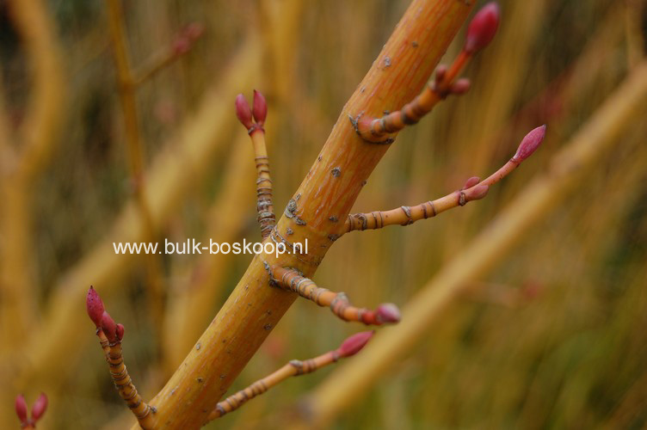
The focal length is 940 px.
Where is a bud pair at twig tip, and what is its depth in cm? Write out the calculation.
Pixel: (102, 316)
Opposite edges: (88, 290), (119, 340)
Apparent size = sqrt((119 - 88)^2 + (340 - 290)^2) = 59 px
True size: about 1.3 cm
Distance from the camera = focal length * true size / apparent size = 940 * 1.3 / 59 = 20.7 cm
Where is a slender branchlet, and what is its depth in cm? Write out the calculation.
Pixel: (448, 199)
Opposite edges: (345, 230), (543, 139)
Apparent size = sqrt((543 - 345)^2 + (230 - 139)^2) = 218 px
True size: about 5.0 cm
Distance from the camera = focal length * true size / apparent size = 940 * 5.0 / 218 = 21.6 cm
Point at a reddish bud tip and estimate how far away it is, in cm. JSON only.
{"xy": [94, 306], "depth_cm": 20.4}
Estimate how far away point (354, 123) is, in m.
0.216
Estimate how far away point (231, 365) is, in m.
0.231
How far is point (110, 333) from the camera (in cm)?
20.5
